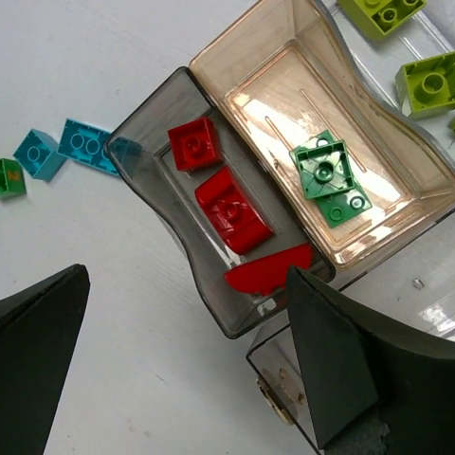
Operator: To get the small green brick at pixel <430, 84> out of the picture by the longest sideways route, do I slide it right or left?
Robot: left
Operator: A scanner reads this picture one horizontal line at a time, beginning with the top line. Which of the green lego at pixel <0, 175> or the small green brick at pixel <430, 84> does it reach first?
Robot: the small green brick
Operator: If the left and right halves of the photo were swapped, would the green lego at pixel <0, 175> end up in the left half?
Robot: no
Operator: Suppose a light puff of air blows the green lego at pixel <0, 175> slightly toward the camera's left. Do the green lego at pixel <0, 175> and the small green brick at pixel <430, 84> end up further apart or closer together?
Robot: further apart
